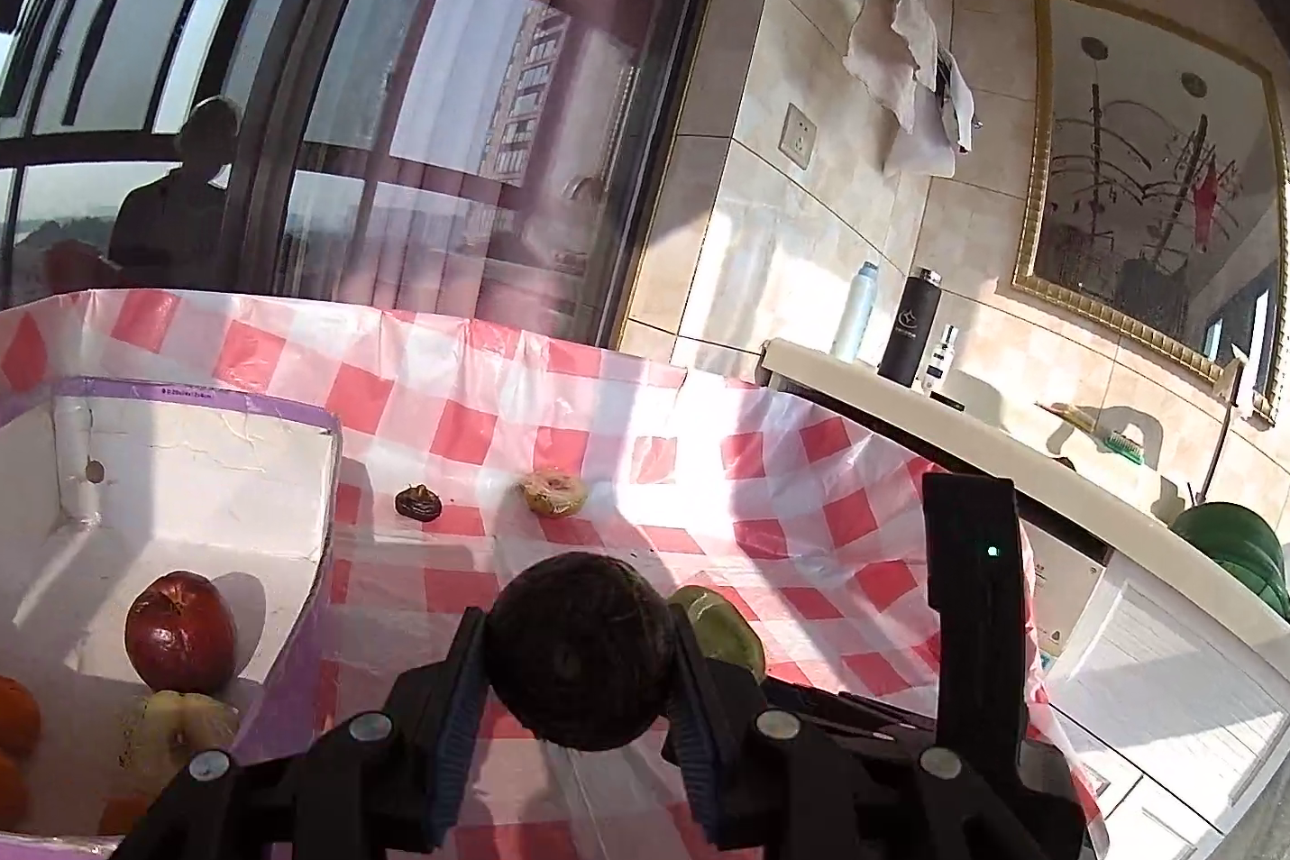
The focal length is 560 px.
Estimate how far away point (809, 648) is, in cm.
43.6
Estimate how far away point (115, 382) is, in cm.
28.4
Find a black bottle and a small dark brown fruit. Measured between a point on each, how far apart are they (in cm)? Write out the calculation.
Black bottle: pixel (922, 289), depth ≈ 72.2 cm
Small dark brown fruit: pixel (577, 635), depth ≈ 10.2 cm
Gap in the image plane ≈ 64.6 cm
Depth gap = 72.2 - 10.2 = 62.0 cm
Total distance = sqrt(gap in the image plane^2 + depth gap^2) = sqrt(64.6^2 + 62.0^2) = 89.5 cm
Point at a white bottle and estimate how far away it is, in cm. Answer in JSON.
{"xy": [867, 281], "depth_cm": 78.6}
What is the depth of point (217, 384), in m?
0.416
